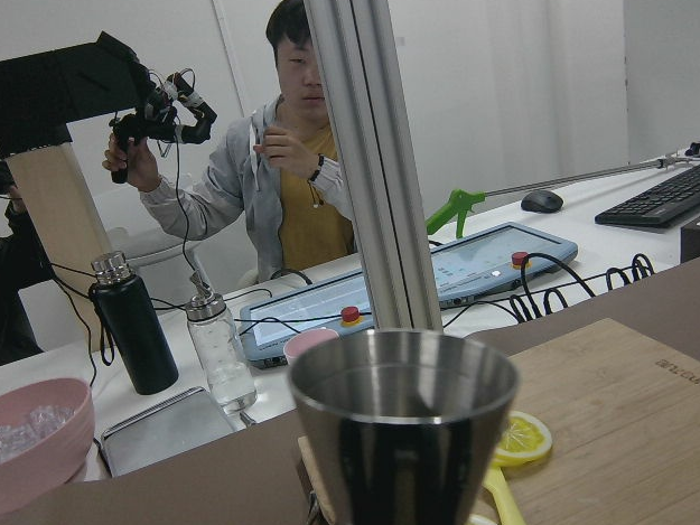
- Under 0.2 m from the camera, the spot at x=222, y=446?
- No
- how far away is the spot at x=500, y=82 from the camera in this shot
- 2.64 m
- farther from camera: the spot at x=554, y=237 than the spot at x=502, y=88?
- No
